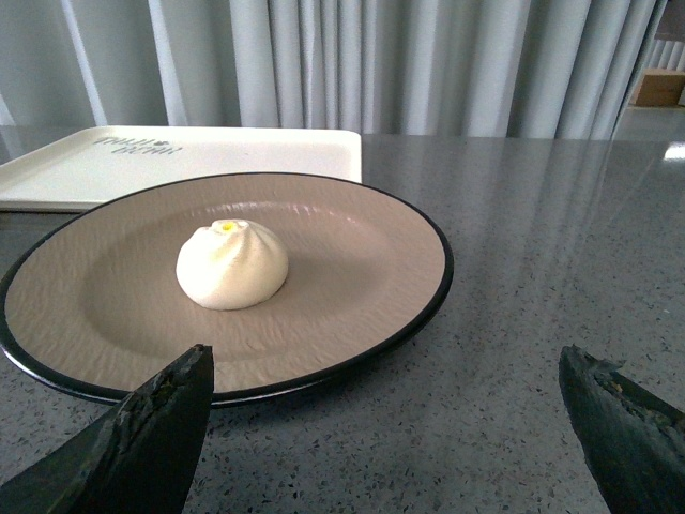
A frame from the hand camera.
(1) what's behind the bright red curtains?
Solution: the curtains are pale grey, not red, and what's behind them can't be seen
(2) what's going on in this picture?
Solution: a pale bun sits on a round brownish plate with a dark rim, on a speckled grey table with a cream tray and light curtains behind it.
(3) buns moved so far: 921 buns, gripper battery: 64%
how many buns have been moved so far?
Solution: 921 buns
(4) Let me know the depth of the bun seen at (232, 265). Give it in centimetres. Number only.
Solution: 21.1
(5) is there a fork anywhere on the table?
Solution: no, there's no fork in view.
